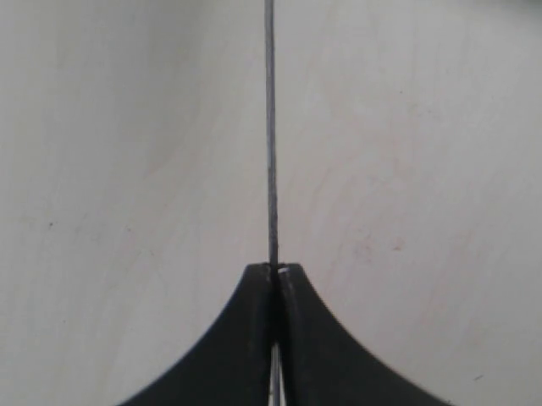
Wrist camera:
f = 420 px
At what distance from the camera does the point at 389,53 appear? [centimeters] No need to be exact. About 16 cm.
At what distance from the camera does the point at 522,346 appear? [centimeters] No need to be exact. About 17 cm.
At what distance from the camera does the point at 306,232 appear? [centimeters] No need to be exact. About 19 cm.
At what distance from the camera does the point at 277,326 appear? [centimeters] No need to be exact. About 11 cm.
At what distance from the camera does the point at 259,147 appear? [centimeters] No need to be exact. About 18 cm.
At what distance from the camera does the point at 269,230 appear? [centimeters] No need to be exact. About 19 cm.
